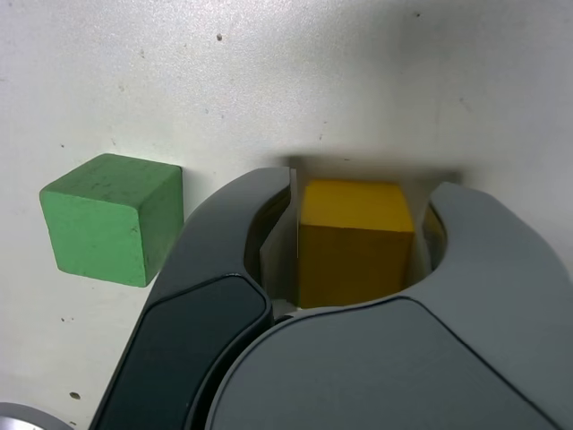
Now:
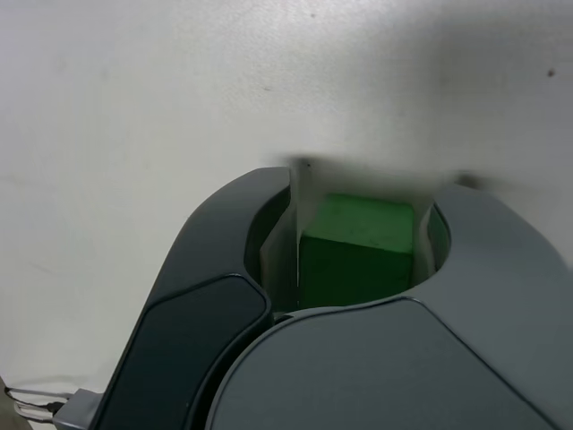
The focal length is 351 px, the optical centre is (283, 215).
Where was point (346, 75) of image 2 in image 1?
[55, 71]
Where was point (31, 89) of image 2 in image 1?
out of view
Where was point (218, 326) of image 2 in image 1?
on the gripper
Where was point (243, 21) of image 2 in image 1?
out of view
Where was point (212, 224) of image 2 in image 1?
on the gripper
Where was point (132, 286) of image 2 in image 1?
out of view
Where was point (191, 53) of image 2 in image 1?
out of view
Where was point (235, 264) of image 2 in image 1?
on the gripper
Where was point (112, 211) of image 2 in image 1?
out of view
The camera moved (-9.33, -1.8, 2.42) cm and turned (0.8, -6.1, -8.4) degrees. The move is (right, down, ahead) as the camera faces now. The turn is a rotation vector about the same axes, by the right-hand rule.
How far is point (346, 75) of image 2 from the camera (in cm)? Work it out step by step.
Match in image 1: (55, 71)
Lens distortion: small
Corrected for the turn = (55, 71) rotated by (-0.8, 6.1, 8.4) degrees = (127, 58)
Disparity in x = 127 - 346 = -219 px
Pixels from centre = 127 - 283 = -156 px
Depth = (focal length × move right - pixels from centre × move ahead) / disparity = (351 × (-9.33) - (-156) × 2.42) / (-219) = (-3274.83 - (-377.52)) / (-219) = -2897.31 / (-219) = 13.2 cm
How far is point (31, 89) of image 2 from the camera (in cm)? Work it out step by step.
Match in image 1: out of view, so can't triangulate
Depth by eye ≈ 17.6 cm
